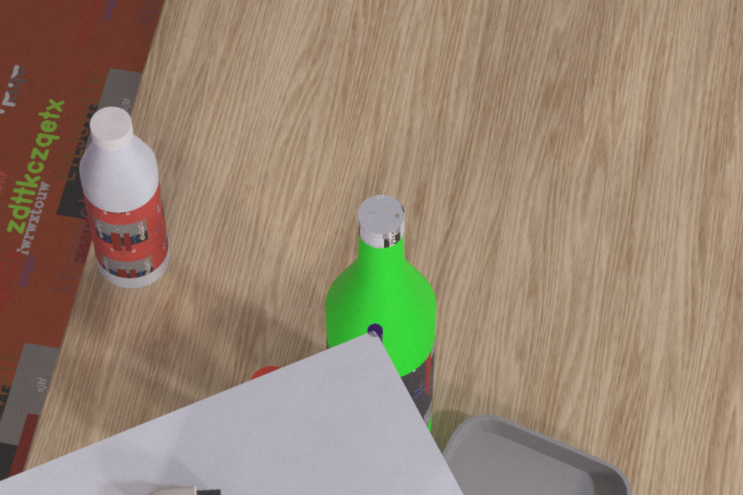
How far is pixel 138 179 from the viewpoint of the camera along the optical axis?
1682mm

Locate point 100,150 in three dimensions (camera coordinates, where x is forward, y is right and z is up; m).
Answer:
(1.664, -0.197, 0.070)

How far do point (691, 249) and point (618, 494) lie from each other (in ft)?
0.743

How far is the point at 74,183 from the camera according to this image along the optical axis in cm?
260.2

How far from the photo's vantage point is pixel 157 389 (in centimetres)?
174.4

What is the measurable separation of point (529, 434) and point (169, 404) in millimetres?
274

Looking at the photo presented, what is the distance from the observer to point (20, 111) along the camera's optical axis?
265.5 cm

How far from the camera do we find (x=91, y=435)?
5.654 feet

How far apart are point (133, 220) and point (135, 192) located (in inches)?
1.34

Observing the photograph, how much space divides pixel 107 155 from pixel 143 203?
5.6 cm

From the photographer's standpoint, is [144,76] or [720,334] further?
[144,76]

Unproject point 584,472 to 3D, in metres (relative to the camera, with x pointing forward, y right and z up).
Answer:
(1.703, 0.158, -0.167)

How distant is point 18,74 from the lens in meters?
2.683

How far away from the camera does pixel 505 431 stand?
5.610 feet

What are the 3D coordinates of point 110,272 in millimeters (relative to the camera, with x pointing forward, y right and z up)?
(1780, -202, -20)

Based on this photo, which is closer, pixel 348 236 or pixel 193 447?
pixel 193 447

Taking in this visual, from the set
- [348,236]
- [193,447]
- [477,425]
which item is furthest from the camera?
[348,236]

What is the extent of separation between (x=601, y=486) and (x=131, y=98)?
1.123m

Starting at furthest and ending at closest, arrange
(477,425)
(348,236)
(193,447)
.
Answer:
1. (348,236)
2. (477,425)
3. (193,447)

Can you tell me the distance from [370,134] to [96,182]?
0.278 m

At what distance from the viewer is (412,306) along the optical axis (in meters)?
1.536

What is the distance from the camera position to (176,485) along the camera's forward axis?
114.6cm

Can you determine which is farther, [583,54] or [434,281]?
[583,54]
